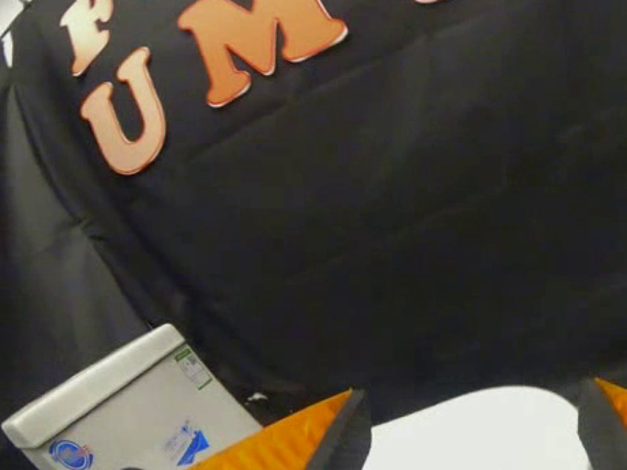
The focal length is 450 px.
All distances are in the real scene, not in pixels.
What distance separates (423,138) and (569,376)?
2.623ft

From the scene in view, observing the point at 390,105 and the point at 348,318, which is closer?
the point at 390,105

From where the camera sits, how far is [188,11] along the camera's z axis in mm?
1097

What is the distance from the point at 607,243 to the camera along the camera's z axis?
0.841 metres

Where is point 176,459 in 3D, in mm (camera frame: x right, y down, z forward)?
(-228, 354, 543)

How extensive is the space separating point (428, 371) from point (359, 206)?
0.537 metres

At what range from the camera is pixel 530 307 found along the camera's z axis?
0.958m

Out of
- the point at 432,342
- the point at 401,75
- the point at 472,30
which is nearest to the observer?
the point at 472,30

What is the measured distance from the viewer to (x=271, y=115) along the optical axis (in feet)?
3.504

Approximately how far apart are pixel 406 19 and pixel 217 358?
4.123 feet

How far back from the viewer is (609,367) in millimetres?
925

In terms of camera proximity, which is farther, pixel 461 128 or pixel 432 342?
pixel 432 342

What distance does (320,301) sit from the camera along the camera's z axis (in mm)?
1172

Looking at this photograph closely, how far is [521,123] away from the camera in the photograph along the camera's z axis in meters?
0.843

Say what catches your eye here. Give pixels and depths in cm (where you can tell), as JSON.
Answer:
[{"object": "round blue-and-red sticker", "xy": [68, 455]}, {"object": "toilet cistern", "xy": [131, 409], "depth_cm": 54.3}]

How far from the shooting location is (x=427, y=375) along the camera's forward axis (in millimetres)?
1129

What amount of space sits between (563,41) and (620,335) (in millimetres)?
835

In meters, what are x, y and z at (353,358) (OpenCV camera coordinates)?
(0.094, 0.392, 1.200)
